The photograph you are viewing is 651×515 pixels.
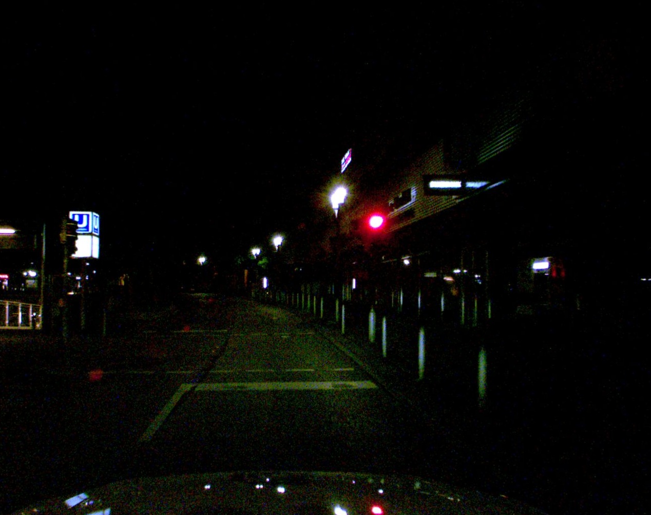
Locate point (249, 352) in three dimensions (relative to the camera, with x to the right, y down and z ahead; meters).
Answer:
(-1.66, 2.06, 10.68)

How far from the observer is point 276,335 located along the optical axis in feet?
46.3

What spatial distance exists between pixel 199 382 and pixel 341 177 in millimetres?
23088

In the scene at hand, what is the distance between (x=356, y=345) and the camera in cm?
1159

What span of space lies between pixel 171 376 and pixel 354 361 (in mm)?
3494

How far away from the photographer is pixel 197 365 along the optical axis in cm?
899

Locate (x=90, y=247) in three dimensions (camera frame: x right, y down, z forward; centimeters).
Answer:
(-749, -31, 1516)

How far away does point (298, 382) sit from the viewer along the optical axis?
24.7ft

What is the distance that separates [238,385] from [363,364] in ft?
8.65

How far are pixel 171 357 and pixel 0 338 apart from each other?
648cm

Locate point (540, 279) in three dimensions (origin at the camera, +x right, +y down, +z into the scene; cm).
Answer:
(455, 50, 1130)

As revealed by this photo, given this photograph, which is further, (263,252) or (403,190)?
(263,252)

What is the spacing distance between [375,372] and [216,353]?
3.92m

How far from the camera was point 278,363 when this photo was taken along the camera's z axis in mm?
9201

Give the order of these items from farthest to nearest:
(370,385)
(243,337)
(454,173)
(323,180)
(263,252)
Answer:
(263,252)
(323,180)
(243,337)
(454,173)
(370,385)

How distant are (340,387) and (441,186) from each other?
19.7ft

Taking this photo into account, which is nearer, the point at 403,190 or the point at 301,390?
the point at 301,390

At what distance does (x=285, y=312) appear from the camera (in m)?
24.3

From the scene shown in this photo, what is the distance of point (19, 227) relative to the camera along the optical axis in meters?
14.8

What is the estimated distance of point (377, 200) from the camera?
67.1 ft

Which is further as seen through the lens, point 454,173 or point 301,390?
point 454,173

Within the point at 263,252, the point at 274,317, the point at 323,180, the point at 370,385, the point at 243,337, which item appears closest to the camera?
the point at 370,385

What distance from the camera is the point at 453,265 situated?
671 inches
